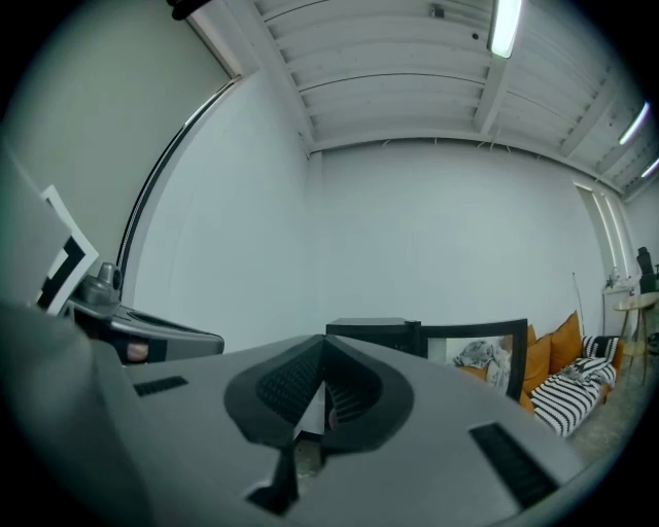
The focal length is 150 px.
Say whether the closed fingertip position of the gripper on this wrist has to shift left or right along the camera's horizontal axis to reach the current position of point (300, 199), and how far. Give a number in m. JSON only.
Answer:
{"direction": "left", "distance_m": 0.249}

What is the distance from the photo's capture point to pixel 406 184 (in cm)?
120.2

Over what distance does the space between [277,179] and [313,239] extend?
536 millimetres

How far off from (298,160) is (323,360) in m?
1.58

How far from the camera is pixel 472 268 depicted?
0.91 m

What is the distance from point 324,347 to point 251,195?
2.740 feet

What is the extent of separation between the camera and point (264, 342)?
2.348 feet

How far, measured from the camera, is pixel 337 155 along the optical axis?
149.4 centimetres

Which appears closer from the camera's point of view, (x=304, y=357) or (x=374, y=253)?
(x=304, y=357)

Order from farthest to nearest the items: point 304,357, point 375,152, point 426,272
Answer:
point 375,152
point 426,272
point 304,357

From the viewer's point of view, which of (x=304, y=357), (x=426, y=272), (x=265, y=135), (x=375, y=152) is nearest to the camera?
(x=304, y=357)

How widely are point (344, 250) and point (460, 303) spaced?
37.25 inches

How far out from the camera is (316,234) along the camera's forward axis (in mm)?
1276

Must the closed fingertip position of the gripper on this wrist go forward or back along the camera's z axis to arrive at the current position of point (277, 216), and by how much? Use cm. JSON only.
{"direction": "forward", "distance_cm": 83.6}

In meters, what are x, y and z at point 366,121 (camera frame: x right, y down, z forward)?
(0.366, -1.409, 1.235)

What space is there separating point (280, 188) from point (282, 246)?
402mm

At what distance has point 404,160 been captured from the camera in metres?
1.27

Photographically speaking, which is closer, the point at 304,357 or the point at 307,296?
the point at 304,357

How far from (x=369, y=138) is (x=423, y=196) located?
2.650 feet

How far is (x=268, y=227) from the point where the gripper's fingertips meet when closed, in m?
0.85

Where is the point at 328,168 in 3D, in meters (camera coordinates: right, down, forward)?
(-0.007, -0.971, 1.474)

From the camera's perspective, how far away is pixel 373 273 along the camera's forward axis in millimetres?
1111

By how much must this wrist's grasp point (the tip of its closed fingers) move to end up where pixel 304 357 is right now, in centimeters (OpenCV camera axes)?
(-0.8, 0.2, -2.6)

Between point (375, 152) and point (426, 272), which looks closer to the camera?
point (426, 272)

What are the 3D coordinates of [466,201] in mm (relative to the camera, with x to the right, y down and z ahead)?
(1162, -513, 1015)

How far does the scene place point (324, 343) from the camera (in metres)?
0.10

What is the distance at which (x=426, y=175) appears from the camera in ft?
3.83
